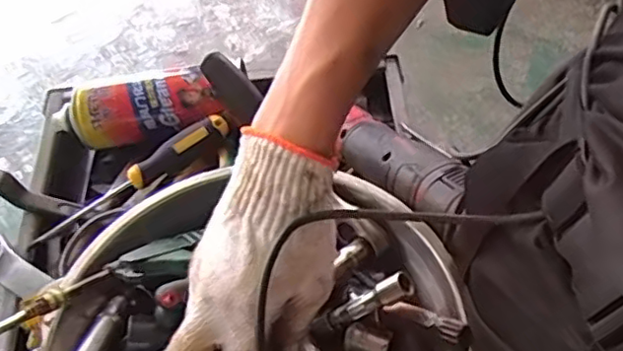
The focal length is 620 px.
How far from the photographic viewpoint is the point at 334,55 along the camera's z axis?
33.0cm

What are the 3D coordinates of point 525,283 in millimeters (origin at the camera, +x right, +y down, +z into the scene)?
(105, 53, 304)

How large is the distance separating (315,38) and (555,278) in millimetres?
172

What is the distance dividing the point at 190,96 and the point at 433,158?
0.759 ft

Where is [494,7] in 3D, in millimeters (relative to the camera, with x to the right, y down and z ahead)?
(98, -90, 335)

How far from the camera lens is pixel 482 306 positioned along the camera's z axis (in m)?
0.346

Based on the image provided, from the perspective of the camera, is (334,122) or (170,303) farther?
(170,303)

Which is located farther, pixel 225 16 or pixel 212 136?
pixel 225 16

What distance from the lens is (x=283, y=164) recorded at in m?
0.330

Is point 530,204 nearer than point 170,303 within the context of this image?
Yes

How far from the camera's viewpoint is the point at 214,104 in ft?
1.839

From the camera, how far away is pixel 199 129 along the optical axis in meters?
0.544

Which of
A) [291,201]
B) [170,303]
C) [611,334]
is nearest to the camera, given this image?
[611,334]

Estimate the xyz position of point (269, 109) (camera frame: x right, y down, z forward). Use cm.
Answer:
(-2.3, -3.7, 34.8)

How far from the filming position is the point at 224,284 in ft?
1.067

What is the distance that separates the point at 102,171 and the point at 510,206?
1.492 ft

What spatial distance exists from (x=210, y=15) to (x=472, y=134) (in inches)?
38.51

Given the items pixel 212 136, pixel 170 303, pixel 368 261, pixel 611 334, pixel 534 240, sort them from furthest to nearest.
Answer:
pixel 212 136 → pixel 368 261 → pixel 170 303 → pixel 534 240 → pixel 611 334

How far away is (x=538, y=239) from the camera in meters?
0.289

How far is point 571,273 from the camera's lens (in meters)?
0.275

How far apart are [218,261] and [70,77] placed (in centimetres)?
169.0

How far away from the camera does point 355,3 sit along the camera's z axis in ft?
1.092

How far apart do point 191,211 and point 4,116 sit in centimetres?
147.8
